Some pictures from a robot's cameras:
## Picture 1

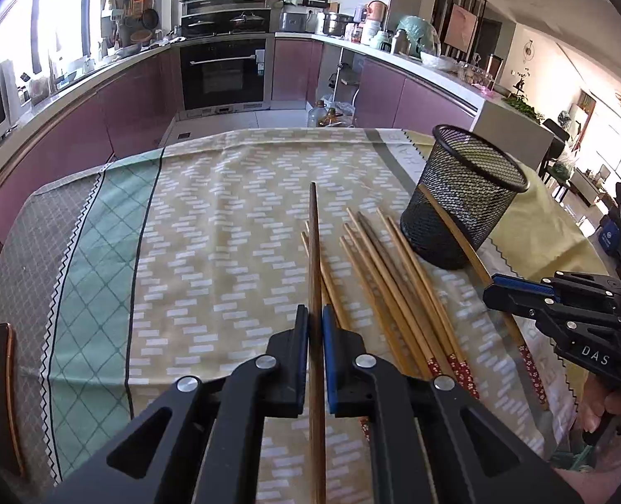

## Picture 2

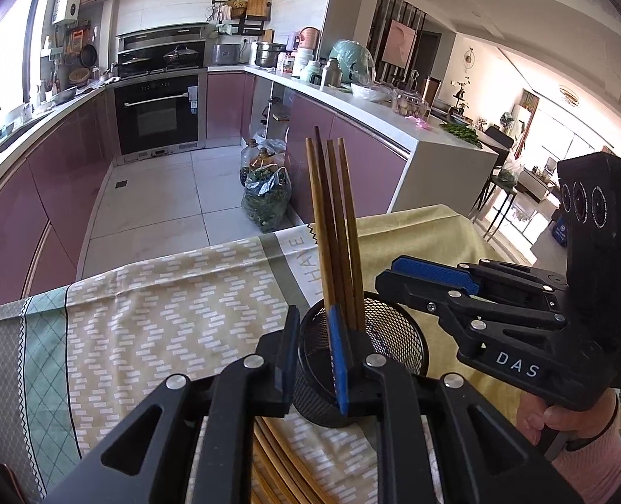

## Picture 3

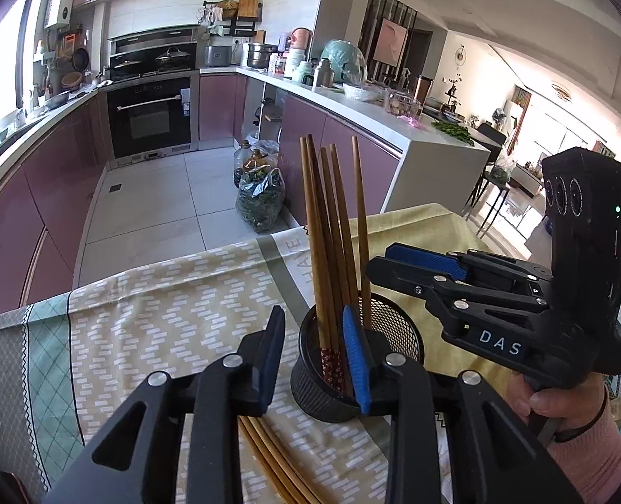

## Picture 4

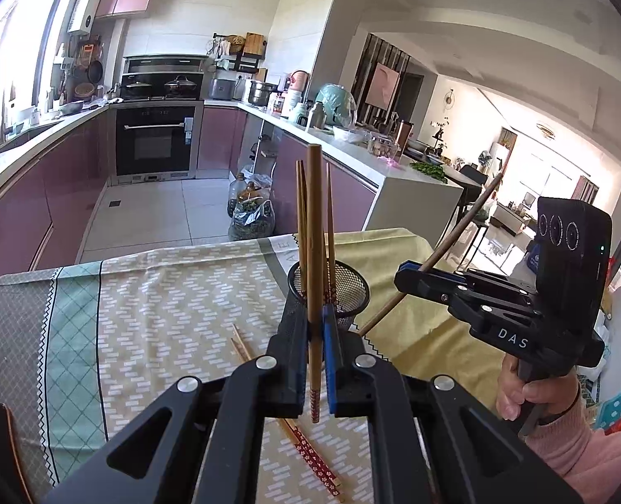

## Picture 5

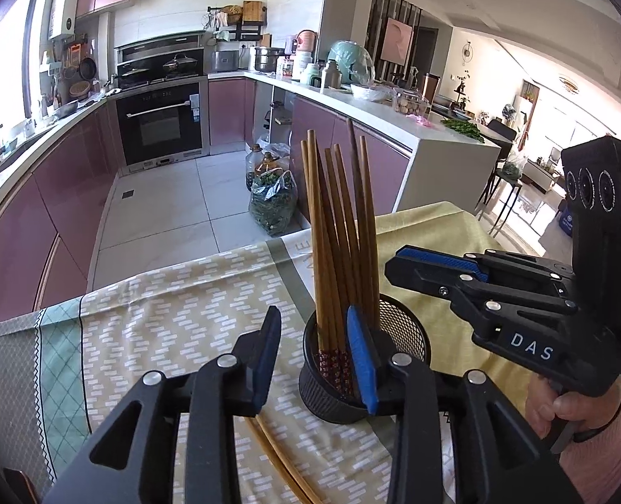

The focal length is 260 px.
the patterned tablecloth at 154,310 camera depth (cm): 24.4
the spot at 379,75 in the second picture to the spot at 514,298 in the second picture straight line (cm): 373.1
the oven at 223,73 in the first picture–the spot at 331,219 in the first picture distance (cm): 227.1
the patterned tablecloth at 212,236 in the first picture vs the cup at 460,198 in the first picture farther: patterned tablecloth
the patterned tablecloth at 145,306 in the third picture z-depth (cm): 23.8
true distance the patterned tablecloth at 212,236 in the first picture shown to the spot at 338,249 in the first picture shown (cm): 10.2
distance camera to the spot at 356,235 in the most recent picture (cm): 16.9
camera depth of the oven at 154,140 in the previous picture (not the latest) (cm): 179.9
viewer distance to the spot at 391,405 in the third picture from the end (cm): 6.4
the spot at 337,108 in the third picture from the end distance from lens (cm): 80.8
